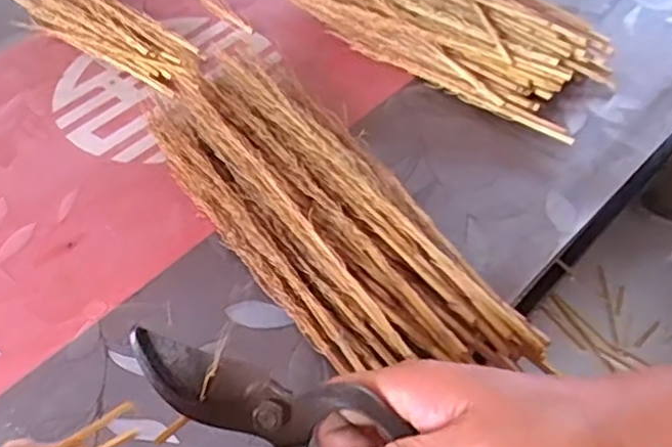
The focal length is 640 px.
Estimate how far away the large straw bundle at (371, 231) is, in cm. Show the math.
Endpoints: (218, 53), (513, 368)
True size ≈ 28.8 cm
Size in pixels = √((513 − 218)² + (368 − 53)²) = 432 px
Depth = focal length × true size / size in pixels = 640 × 28.8 / 432 = 42.7 cm
